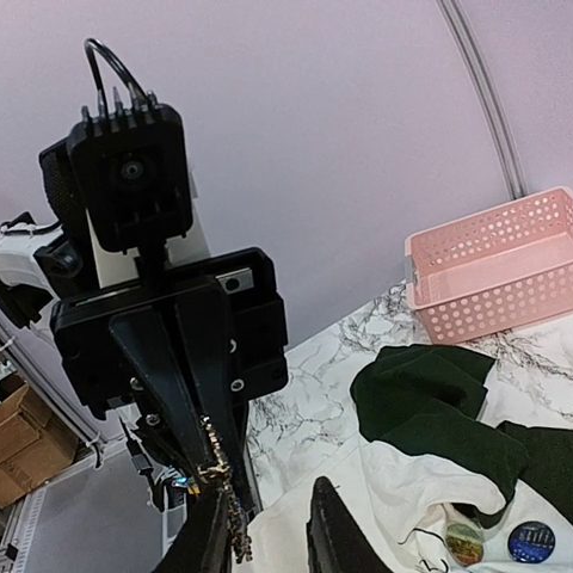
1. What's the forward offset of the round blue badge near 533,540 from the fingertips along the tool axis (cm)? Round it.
Around 7 cm to go.
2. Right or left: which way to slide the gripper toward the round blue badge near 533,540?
Right, I think.
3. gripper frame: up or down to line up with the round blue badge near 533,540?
It's down.
